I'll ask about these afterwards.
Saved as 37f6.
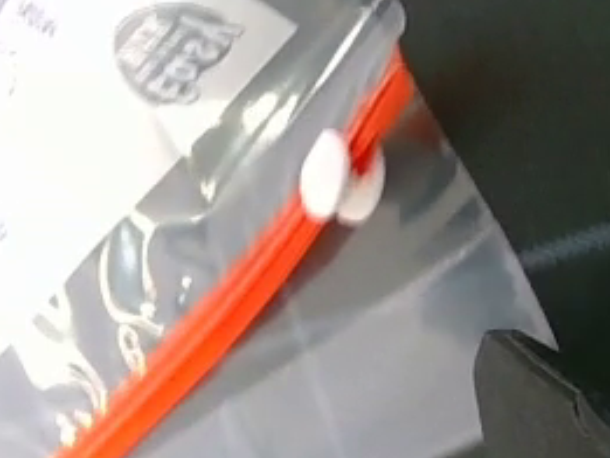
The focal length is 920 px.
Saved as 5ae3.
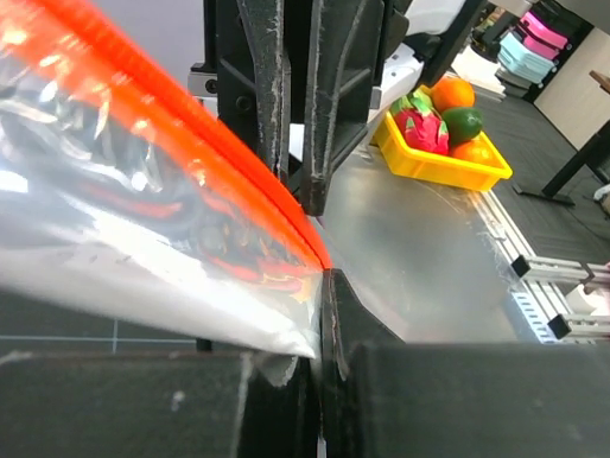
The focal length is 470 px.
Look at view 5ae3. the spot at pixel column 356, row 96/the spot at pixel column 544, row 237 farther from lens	The spot at pixel column 544, row 237
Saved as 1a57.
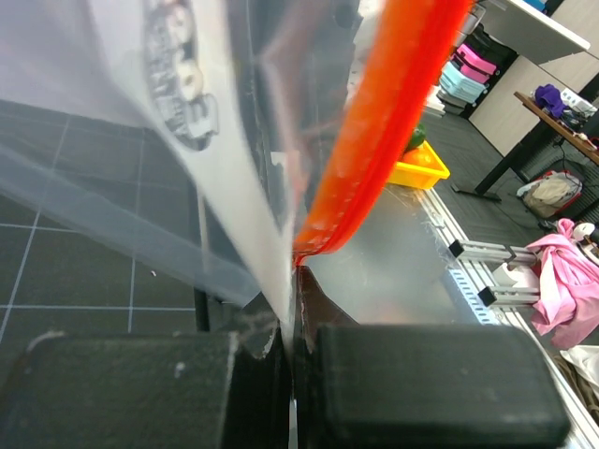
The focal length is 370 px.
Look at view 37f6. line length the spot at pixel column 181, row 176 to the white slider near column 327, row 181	5cm
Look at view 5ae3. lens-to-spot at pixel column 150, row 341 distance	43cm
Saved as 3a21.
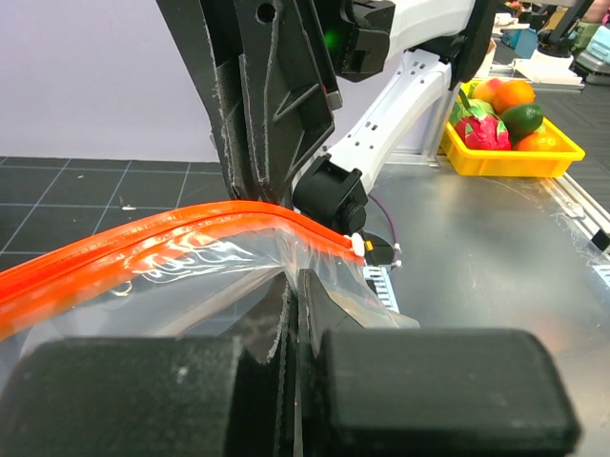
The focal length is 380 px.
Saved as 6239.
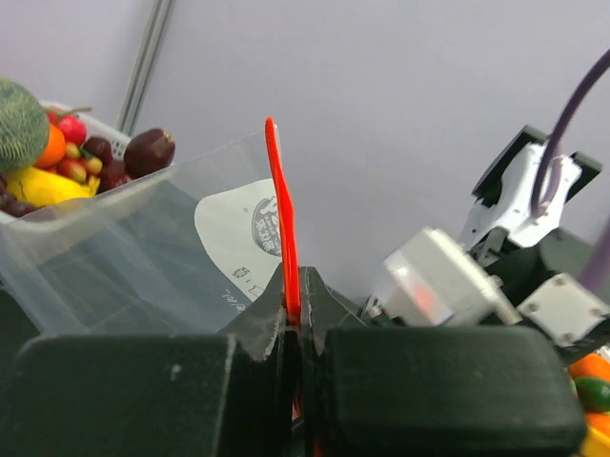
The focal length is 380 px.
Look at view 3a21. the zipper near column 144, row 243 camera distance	9cm
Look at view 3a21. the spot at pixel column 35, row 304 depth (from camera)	8cm
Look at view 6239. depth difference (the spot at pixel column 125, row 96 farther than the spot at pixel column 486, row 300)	74cm
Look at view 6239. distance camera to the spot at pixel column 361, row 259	83cm
